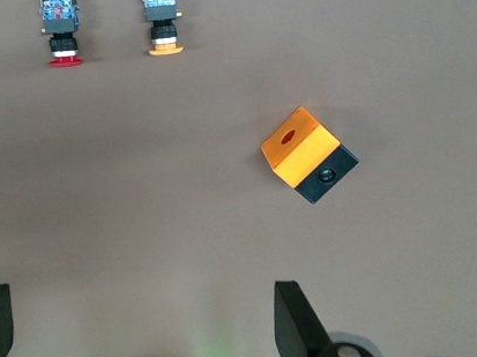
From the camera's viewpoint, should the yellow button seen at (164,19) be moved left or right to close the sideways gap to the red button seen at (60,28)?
left
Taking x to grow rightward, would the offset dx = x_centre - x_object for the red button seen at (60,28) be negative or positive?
positive
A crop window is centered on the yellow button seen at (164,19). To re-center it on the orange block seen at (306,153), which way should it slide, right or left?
right
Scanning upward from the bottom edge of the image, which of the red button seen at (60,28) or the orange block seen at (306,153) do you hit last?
the red button
